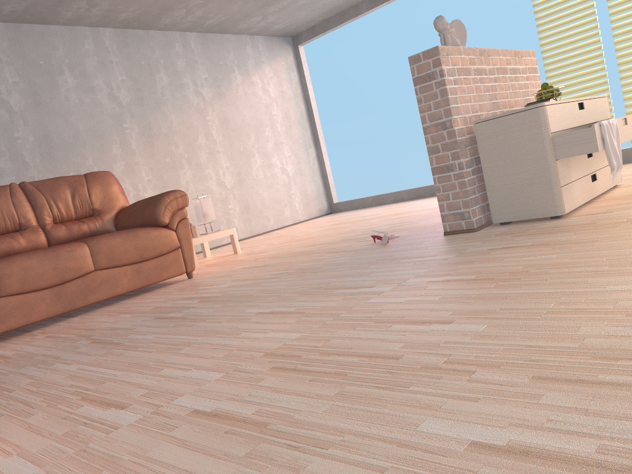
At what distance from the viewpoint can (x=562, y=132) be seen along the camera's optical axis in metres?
3.37

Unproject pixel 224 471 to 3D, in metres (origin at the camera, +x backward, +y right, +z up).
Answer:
(-1.00, -0.17, -0.43)

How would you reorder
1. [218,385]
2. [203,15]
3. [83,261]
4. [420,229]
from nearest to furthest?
[218,385], [83,261], [420,229], [203,15]

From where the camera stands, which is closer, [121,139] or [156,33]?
[121,139]

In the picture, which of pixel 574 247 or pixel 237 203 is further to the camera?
pixel 237 203

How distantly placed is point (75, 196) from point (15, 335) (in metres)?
1.28

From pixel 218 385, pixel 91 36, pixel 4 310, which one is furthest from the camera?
pixel 91 36

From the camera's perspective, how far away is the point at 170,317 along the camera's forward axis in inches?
104

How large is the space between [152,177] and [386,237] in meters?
3.26

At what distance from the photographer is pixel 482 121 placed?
3.05m

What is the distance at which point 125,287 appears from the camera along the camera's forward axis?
3594mm

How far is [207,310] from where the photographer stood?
2617 mm

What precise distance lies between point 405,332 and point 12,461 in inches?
40.9

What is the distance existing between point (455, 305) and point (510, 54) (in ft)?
8.48

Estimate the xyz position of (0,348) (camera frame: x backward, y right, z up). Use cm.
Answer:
(-288, -166, -59)

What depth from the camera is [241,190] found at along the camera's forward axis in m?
6.60

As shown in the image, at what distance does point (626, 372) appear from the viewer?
1.03m

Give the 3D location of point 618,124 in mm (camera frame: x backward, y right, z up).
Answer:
(-3004, 1658, 615)

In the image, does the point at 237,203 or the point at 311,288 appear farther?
the point at 237,203

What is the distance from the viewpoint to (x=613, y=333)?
122 cm

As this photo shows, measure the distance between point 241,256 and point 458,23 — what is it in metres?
2.53

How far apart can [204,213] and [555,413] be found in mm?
4376

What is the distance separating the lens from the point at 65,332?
2910 mm
